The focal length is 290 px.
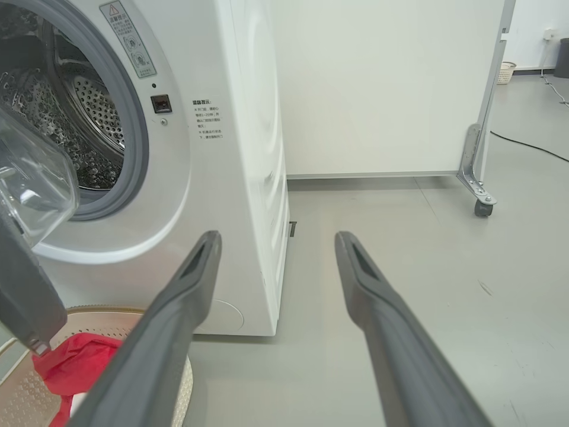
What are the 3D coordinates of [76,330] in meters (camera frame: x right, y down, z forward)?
(-0.369, 0.205, 0.471)

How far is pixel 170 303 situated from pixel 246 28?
393 millimetres

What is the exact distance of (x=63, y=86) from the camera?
674 mm

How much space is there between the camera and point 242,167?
1.168 ft

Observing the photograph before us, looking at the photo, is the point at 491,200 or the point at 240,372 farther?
the point at 491,200

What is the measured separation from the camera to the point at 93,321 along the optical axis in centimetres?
47.3

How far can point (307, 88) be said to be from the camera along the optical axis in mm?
846

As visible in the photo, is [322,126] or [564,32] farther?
[564,32]

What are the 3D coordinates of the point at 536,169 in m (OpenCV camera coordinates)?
(0.911, -0.159, 1.084)

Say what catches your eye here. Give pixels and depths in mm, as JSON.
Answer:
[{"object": "castor", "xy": [483, 207], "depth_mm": 836}, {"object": "washing machine", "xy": [230, 178], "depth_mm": 363}, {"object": "white panel", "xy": [391, 88], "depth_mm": 830}]

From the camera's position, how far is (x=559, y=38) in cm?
227.8

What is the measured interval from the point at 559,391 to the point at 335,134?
0.758 m

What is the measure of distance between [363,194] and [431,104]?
33.1 cm

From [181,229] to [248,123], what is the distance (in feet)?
0.569

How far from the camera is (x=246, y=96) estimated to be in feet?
1.181

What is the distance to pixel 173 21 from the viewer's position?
0.282 meters

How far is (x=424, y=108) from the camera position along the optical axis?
85.3cm

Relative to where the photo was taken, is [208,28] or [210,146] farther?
[210,146]
